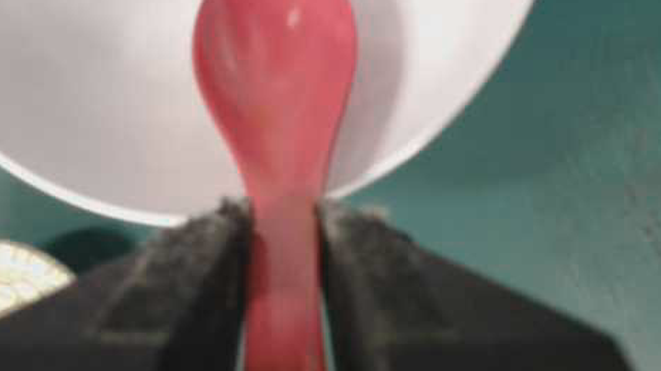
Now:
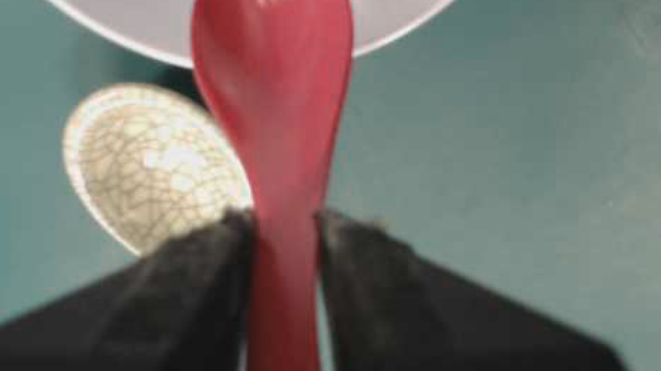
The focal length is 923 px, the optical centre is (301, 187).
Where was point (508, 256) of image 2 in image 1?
out of view
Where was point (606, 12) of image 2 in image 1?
[543, 243]
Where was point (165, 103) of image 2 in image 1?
[40, 267]
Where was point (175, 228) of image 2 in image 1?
out of view
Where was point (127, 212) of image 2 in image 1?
out of view
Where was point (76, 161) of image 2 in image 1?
out of view
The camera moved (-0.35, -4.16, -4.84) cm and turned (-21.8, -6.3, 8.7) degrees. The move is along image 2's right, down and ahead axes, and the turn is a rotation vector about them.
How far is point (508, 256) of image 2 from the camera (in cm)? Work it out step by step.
In image 1: out of view, so can't triangulate
Estimated depth: about 36.7 cm
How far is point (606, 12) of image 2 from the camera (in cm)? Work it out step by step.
In image 1: (543, 243)
Lens distortion: small
With the camera's turn undone = (543, 243) rotated by (21.8, 6.3, -8.7) degrees = (652, -173)
Parallax in y = -173 - 12 = -185 px
Pixels from centre = -173 - 187 = -360 px
Depth = (focal length * move down - pixels from centre * move ahead) / parallax = (923 * (-4.16) - (-360) * (-4.84)) / (-185) = (-3839.68 - 1742.4) / (-185) = -5582.08 / (-185) = 30.2 cm
